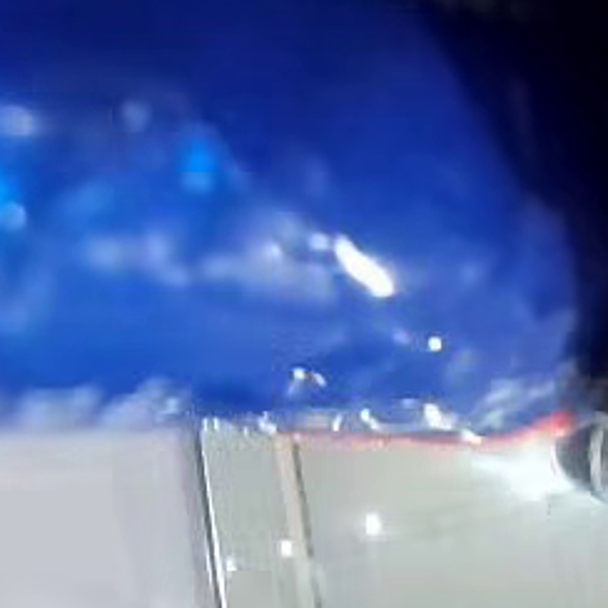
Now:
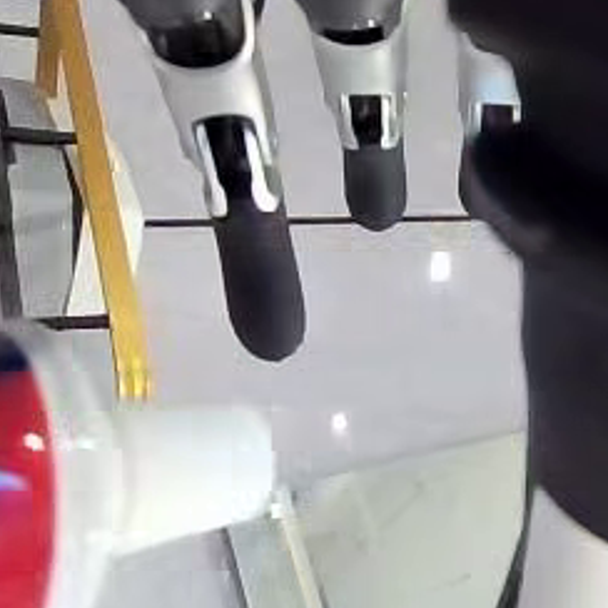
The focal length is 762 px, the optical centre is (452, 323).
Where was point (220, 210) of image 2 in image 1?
moved
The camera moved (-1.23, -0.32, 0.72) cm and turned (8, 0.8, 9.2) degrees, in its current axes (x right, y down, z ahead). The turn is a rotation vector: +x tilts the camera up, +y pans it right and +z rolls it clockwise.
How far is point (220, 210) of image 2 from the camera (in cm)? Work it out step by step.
Match in image 1: it moved, so can't triangulate
Depth by eye ≈ 15.2 cm
